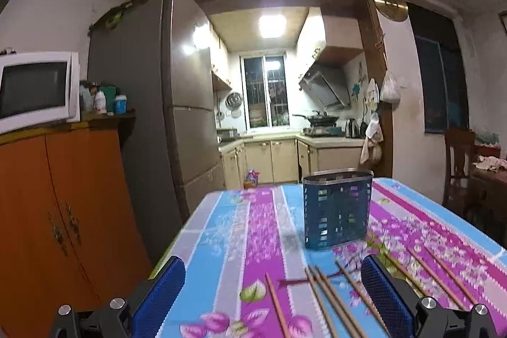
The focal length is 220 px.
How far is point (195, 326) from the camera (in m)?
0.26
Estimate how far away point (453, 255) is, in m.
0.32
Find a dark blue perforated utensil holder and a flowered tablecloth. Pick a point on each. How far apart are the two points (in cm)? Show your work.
Dark blue perforated utensil holder: at (337, 210), depth ≈ 40.5 cm
Flowered tablecloth: at (237, 235), depth ≈ 52.1 cm
Offset in the image plane ≈ 21.9 cm
Depth offset = 52.1 - 40.5 = 11.6 cm
Total distance = √(offset in the image plane² + depth offset²) = √(21.9² + 11.6²) = 24.8 cm
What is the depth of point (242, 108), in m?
3.53
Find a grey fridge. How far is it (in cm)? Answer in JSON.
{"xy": [149, 110], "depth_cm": 83.5}
